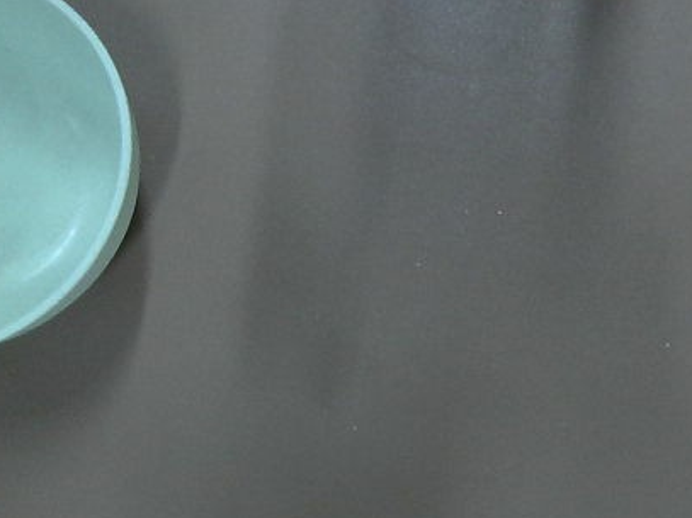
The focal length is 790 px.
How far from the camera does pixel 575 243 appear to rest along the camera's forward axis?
0.994ft

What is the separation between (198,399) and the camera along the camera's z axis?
1.009ft

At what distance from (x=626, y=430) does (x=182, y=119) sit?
0.700ft

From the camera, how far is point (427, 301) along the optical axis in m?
0.30

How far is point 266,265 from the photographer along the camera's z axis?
0.31 meters

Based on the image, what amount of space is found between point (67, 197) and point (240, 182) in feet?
0.22

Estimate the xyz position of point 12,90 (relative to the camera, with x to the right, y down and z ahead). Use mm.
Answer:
(-131, -66, 323)

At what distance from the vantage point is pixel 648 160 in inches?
12.01

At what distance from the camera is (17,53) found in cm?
31.1

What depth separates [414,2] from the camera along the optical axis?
32.3 centimetres

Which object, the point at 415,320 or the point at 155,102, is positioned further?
the point at 155,102

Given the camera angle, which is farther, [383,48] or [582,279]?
[383,48]

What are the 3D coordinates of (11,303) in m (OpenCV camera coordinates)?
(-0.125, 0.017, 0.306)

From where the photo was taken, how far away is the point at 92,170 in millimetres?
319

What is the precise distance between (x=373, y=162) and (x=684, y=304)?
0.441 ft

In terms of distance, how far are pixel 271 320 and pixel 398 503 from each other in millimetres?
85

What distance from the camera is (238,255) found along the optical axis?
31.4cm

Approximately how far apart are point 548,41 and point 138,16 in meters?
0.17

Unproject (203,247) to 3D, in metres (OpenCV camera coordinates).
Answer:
(-0.056, -0.005, 0.316)

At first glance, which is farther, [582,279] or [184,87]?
[184,87]

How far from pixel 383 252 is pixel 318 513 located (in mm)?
103
